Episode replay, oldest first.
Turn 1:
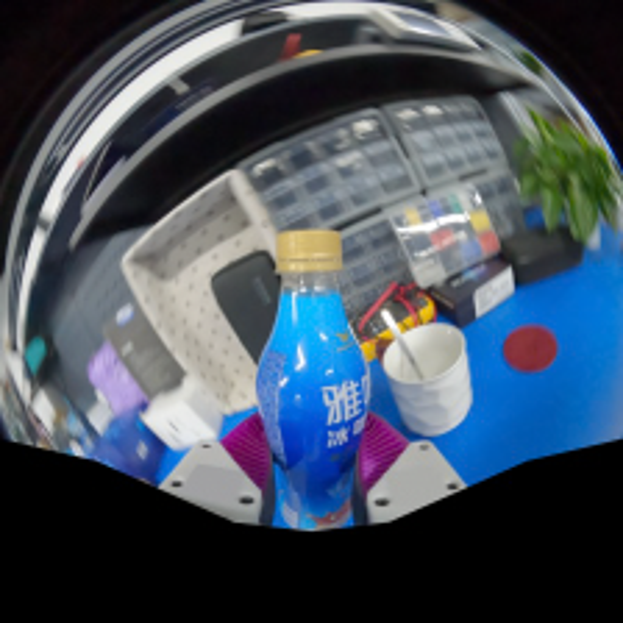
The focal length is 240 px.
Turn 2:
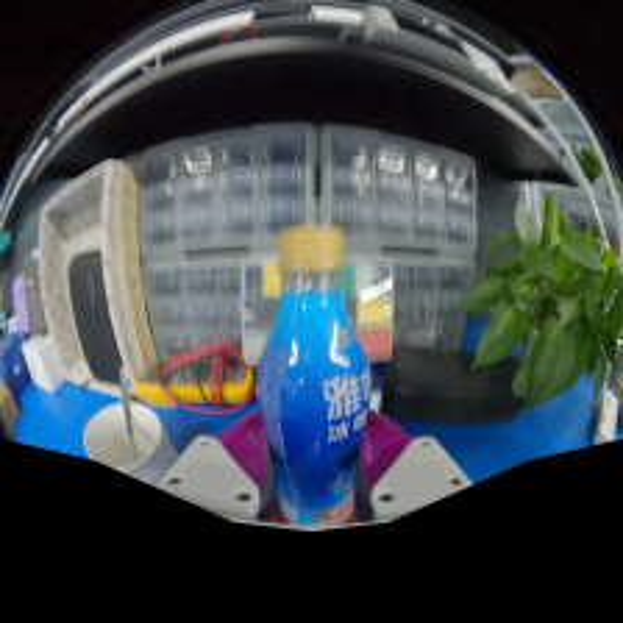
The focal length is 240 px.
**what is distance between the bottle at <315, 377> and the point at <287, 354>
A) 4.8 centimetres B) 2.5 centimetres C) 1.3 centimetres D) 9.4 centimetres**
C

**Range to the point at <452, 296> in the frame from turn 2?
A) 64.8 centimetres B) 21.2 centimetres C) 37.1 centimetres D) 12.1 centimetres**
C

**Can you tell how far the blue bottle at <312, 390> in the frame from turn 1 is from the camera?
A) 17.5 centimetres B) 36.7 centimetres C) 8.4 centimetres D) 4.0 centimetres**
C

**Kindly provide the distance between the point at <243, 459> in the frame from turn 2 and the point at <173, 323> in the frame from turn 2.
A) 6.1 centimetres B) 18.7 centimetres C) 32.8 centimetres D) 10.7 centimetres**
C

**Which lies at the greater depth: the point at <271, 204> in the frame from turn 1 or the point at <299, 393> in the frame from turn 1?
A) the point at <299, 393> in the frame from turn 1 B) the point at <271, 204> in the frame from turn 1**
B

